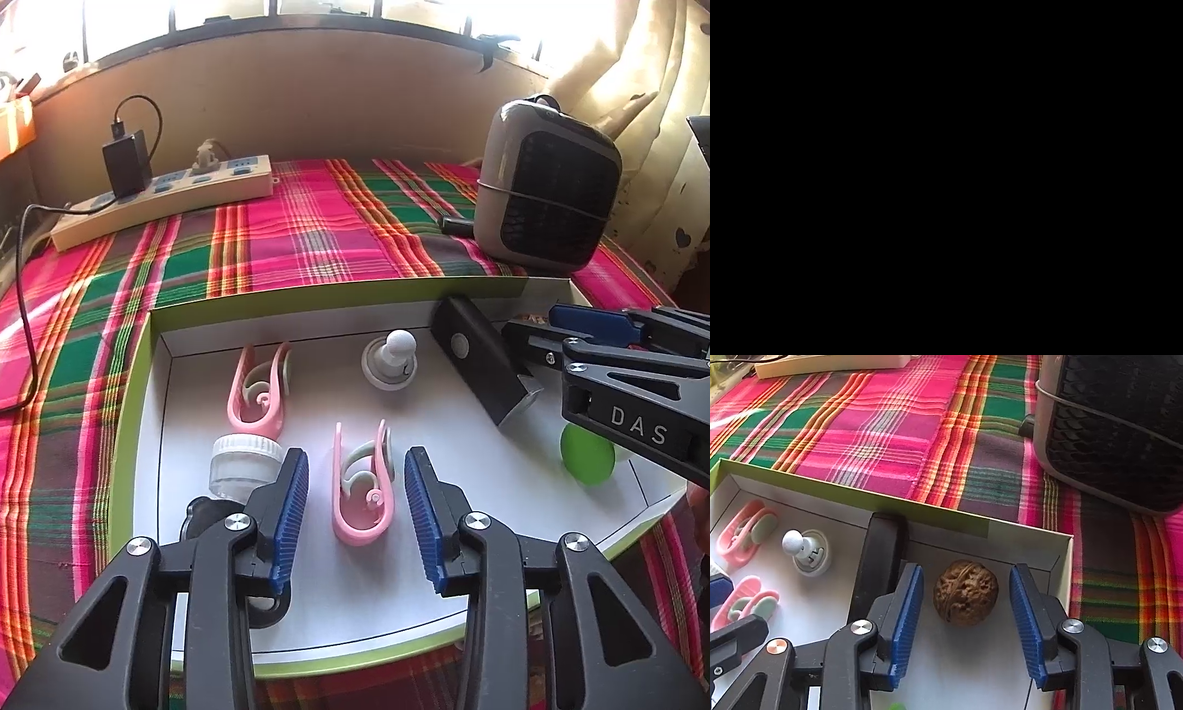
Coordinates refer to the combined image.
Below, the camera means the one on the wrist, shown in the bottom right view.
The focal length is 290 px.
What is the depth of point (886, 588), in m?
0.11
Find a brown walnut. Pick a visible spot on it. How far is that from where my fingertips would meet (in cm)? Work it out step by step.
Where the fingertips would meet: at (966, 578), depth: about 12.9 cm
Brown walnut: at (965, 591), depth: about 11.4 cm
Ahead = object depth - fingertip depth = 11.4 - 12.9 = -1.5 cm
Right of the fingertips: about 0.0 cm
Down from the fingertips: about 0.1 cm
Total distance = sqrt(ahead^2 + right^2 + down^2) = sqrt((-1.5)^2 + 0.0^2 + 0.1^2) = 1.5 cm
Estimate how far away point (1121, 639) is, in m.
0.12
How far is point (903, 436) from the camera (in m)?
0.22
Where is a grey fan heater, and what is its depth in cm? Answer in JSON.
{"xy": [1139, 391], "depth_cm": 11.2}
